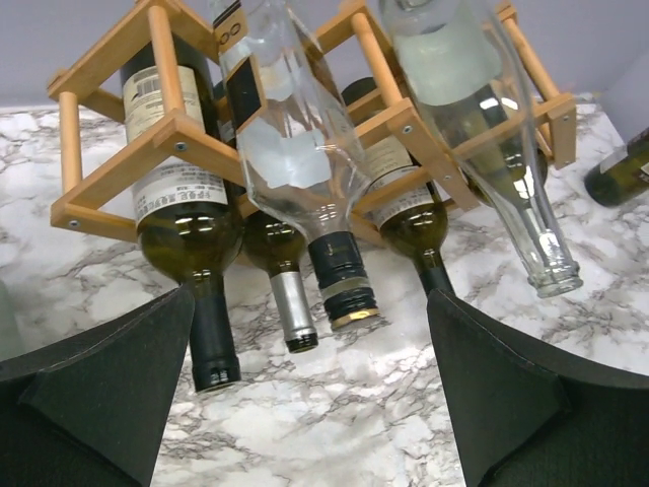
- Would the wooden wine rack seen at (176, 136) be too far away for the gripper fingertips to reach if they can move at most 3 inches in a straight line?
= Yep.
- With respect to the picture, does the brown label seen at (230, 24) head down or up to reach the wooden wine rack seen at (176, 136)?
= down
- Would moving right or moving left take the gripper away from the brown label seen at (230, 24)?
= right
